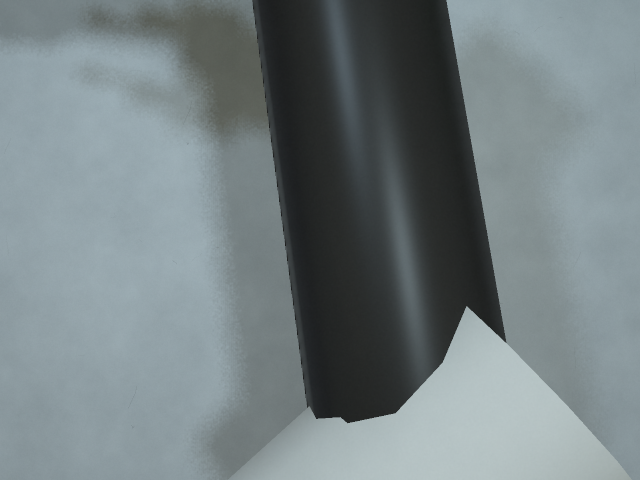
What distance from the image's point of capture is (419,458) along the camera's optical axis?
0.506ft

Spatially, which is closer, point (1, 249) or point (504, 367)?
point (504, 367)

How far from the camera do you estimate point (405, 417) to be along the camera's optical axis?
0.160 metres

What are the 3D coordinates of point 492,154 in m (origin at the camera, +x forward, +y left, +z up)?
(0.538, -0.147, 0.073)

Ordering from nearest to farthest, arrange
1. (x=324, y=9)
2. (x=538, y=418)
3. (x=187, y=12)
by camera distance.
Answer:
(x=538, y=418)
(x=324, y=9)
(x=187, y=12)

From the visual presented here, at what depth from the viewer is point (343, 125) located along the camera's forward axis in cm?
17.3

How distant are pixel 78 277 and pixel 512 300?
373 millimetres

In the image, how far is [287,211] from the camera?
188 millimetres

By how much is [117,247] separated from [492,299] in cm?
42.4

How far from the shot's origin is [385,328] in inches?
6.49

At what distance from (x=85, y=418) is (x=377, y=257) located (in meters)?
0.459

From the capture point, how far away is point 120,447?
544mm

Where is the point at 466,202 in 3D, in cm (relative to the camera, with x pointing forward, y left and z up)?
(17.8, -4.1, 1.1)

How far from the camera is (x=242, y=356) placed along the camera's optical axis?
1.777 feet

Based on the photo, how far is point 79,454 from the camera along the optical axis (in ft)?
1.784

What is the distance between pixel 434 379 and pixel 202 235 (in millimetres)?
401

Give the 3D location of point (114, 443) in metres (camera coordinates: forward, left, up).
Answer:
(0.543, 0.178, -0.176)

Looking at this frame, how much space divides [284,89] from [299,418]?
0.098 metres

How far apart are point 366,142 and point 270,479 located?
0.095m

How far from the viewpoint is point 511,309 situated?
0.541m

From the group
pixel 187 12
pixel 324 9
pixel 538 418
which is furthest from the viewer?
pixel 187 12
